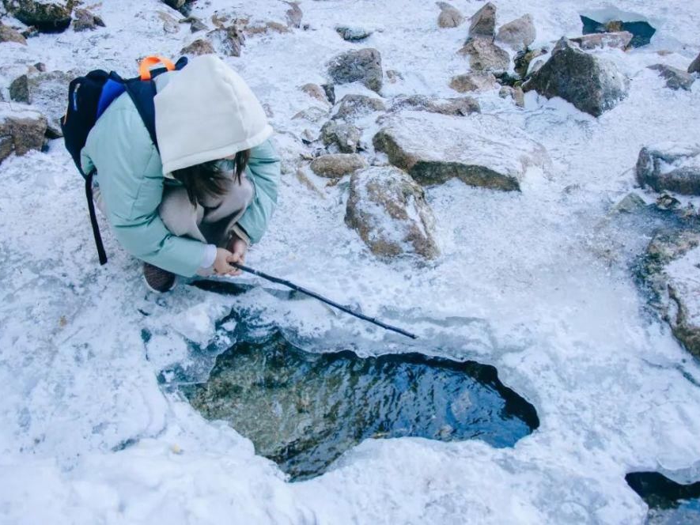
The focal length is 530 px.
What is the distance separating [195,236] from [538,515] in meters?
1.99

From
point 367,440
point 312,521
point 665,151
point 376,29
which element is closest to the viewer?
point 312,521

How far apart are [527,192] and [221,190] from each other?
2340 millimetres

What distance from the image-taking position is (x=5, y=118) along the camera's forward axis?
369 centimetres

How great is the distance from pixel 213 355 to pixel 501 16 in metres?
6.22

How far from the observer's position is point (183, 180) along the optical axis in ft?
7.04

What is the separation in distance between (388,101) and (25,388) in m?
3.75

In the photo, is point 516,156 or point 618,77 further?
point 618,77

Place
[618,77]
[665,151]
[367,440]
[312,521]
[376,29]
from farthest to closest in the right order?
1. [376,29]
2. [618,77]
3. [665,151]
4. [367,440]
5. [312,521]

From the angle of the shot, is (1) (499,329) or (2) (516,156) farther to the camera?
(2) (516,156)

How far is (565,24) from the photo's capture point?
7.04 metres

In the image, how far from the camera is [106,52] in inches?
216

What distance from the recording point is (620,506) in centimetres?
226

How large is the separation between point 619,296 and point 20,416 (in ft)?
10.4

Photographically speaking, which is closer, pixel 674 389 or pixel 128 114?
pixel 128 114

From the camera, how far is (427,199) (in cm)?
375

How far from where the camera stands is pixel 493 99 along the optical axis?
16.8ft

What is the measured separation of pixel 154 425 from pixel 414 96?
3.65 meters

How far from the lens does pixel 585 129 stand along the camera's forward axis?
14.9ft

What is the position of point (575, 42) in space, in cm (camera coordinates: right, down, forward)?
(248, -242, 584)

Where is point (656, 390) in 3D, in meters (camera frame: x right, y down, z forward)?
(1.54, 0.65, 2.66)

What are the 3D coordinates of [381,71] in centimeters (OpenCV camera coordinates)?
(32, -194, 542)

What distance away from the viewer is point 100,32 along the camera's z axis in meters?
5.87
